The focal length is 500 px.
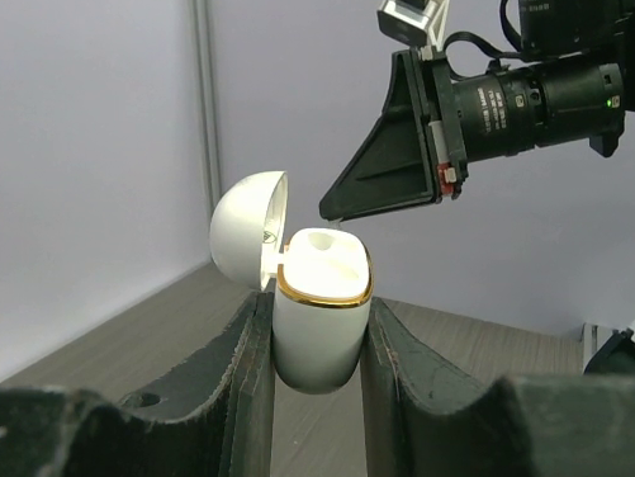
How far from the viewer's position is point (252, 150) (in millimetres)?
973

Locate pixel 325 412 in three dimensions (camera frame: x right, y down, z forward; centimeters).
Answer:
(1.0, 21.3, 60.4)

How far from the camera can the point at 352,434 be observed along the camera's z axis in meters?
0.570

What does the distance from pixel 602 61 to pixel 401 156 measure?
138 millimetres

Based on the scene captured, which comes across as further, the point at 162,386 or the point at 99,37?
the point at 99,37

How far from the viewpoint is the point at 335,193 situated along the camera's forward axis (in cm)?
34.6

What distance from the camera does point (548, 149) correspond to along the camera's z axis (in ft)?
2.362

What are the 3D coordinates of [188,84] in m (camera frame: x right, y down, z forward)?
(-0.242, -0.289, 0.941)

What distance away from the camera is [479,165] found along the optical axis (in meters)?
0.775

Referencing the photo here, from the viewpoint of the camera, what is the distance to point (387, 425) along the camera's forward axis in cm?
7.5

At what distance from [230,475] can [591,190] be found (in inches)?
30.26

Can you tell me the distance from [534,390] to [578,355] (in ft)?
2.595

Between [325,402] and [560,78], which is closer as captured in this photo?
[560,78]

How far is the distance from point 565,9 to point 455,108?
0.276 feet

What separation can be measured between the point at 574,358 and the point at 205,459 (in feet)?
2.544

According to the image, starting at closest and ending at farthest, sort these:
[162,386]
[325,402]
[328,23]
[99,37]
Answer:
[162,386] → [325,402] → [99,37] → [328,23]

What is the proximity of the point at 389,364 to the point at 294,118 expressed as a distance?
853 millimetres

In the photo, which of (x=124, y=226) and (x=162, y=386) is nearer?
(x=162, y=386)

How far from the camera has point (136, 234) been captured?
89.5cm

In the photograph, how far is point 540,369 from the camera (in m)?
0.682

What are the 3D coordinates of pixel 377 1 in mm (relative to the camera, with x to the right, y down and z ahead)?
(93, -367, 772)

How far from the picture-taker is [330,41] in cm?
82.9

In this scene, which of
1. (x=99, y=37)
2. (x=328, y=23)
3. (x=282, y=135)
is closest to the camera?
(x=99, y=37)
